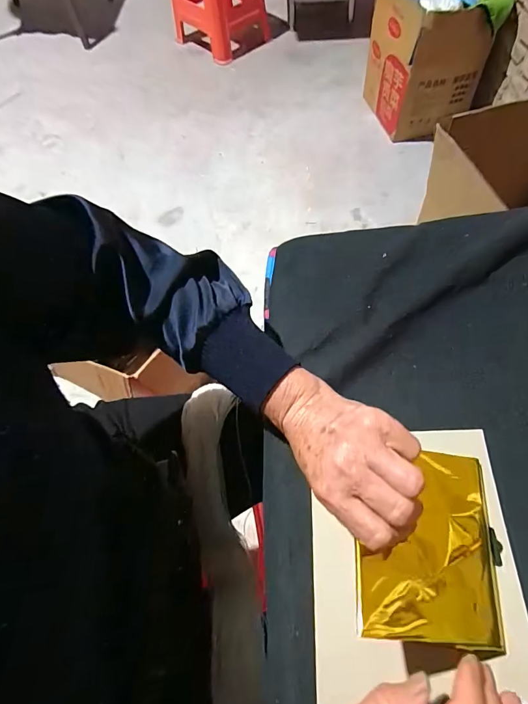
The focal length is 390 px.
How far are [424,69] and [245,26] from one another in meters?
1.004

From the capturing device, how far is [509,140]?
78.0 centimetres

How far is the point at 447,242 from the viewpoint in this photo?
1.399 ft

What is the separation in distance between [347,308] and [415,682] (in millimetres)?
309

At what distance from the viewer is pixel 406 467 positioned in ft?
0.837

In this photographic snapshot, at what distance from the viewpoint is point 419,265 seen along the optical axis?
0.419 metres

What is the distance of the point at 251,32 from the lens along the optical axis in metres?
1.826

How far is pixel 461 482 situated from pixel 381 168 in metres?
1.474

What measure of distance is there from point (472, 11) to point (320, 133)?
672 millimetres

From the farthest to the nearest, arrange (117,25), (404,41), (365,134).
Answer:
(117,25) > (365,134) > (404,41)

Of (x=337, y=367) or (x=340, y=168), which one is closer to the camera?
(x=337, y=367)

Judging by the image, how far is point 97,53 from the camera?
2.004 meters

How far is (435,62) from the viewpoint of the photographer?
1.223 meters

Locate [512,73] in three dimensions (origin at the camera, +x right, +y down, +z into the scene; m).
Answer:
(0.915, -1.022, 1.201)

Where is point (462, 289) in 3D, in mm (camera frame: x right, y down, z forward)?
(231, -74, 405)

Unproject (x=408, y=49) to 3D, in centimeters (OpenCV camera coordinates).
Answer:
(52.4, -108.0, 121.4)

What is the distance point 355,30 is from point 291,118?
2.216ft

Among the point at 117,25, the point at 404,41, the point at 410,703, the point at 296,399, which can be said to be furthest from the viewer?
the point at 117,25

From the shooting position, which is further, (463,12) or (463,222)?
(463,12)

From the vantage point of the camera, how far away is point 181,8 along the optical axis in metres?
1.821

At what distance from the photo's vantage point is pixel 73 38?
200.2 cm

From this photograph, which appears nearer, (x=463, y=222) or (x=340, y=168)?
(x=463, y=222)

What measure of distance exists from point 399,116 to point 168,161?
3.179 feet
